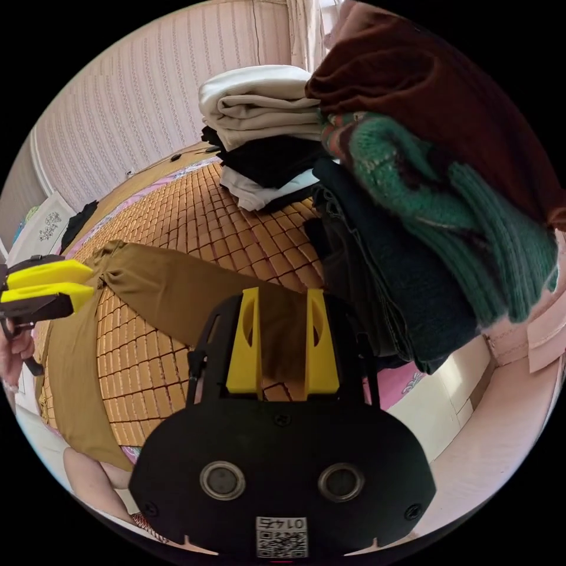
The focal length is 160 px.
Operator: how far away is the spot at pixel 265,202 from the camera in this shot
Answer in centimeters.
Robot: roughly 30.0 centimeters
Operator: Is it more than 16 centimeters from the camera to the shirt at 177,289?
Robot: yes
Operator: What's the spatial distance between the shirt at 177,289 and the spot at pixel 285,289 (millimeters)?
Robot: roughly 180 millimeters
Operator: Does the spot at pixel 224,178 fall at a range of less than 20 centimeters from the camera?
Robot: no
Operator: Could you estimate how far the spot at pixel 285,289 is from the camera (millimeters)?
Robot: roughly 222 millimeters
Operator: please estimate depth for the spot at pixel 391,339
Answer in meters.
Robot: roughly 0.128 meters
